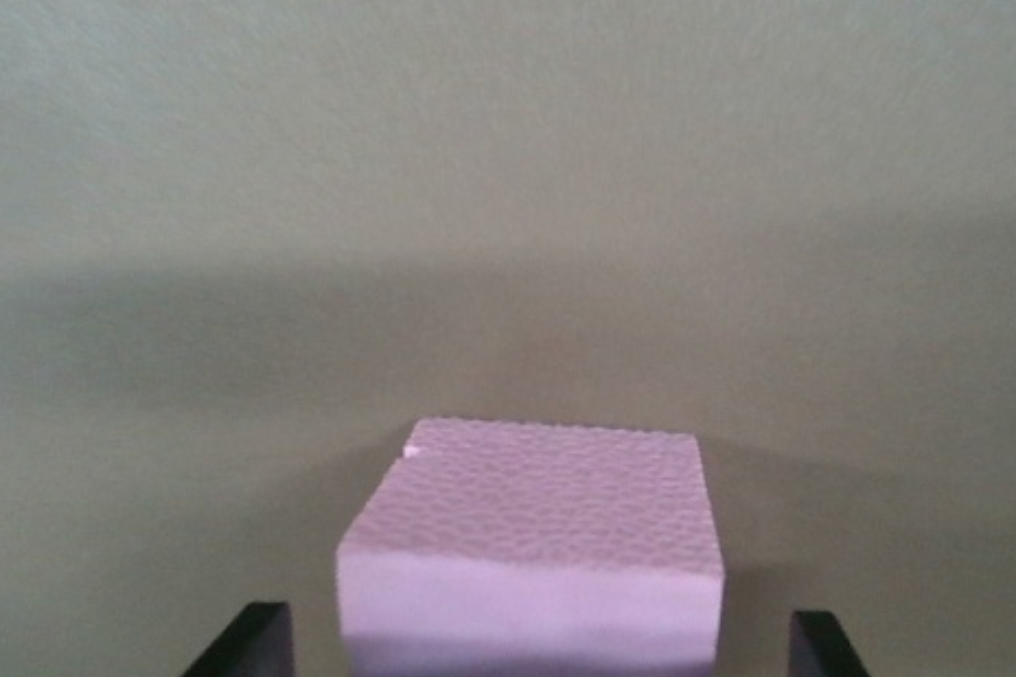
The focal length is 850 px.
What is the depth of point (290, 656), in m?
0.151
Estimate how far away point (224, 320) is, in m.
0.177
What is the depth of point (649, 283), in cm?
17.3
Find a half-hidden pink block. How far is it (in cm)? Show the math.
Location: (533, 577)
Endpoints: (344, 634), (717, 634)
Span in pixels = 717 - 344 = 373 px
Real span ≈ 5.5 cm
Depth = focal length · real span / span in pixels = 850 · 5.5 / 373 = 12.5 cm
